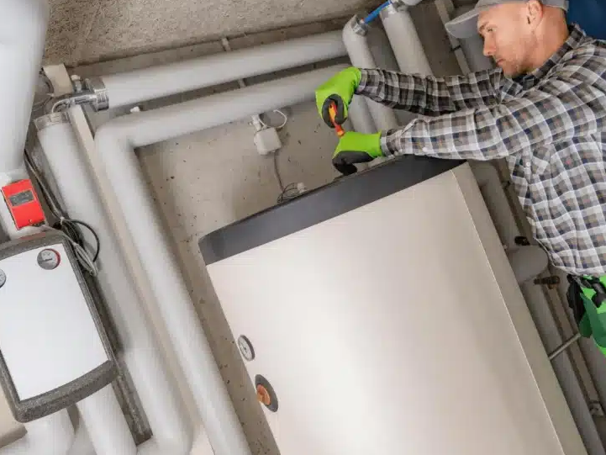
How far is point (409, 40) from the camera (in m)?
1.70
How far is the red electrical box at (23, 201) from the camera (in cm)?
120.9
